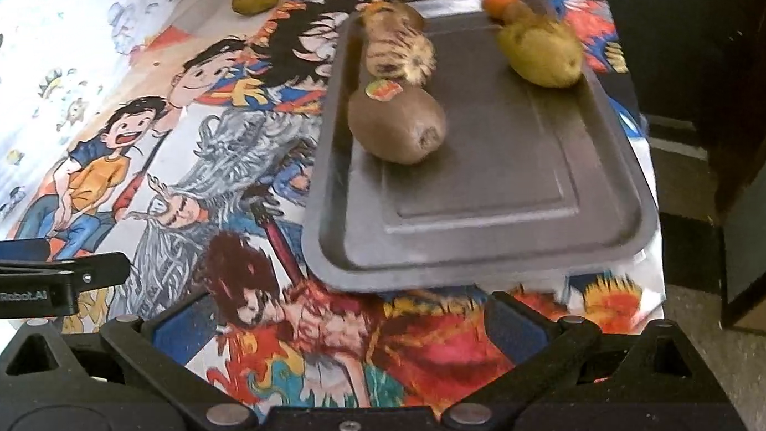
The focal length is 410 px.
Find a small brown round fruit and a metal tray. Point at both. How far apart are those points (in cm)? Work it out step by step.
Small brown round fruit: at (399, 124), depth ≈ 23.4 cm
Metal tray: at (534, 181), depth ≈ 23.1 cm
Offset across the image ≈ 8.9 cm
Depth offset = 23.4 - 23.1 = 0.3 cm
Distance = sqrt(offset across the image^2 + depth offset^2) = sqrt(8.9^2 + 0.3^2) = 8.9 cm
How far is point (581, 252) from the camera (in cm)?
18.7
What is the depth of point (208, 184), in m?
0.295
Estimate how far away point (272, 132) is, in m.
0.315
